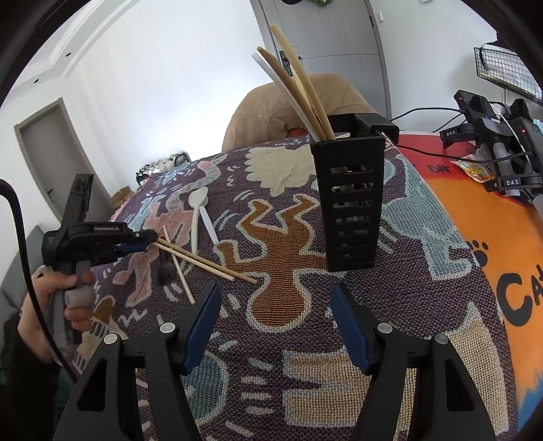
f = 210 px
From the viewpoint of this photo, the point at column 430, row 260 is 16.1 centimetres away.
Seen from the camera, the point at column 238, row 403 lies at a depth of 11.9 centimetres.
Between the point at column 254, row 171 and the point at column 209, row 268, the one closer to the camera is the point at column 209, row 268.
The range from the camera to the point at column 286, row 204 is 28.6 centimetres.
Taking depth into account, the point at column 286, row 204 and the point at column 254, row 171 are 15.1 centimetres apart.
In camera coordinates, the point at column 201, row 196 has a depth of 33.9 centimetres.
